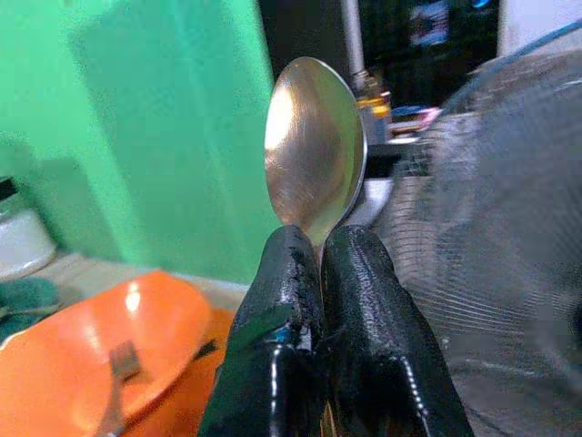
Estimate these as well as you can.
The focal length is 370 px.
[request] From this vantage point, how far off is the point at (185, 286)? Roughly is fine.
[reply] 35 cm
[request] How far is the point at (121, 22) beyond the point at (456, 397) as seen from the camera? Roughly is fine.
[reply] 29 cm
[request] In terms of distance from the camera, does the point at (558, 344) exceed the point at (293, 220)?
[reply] yes
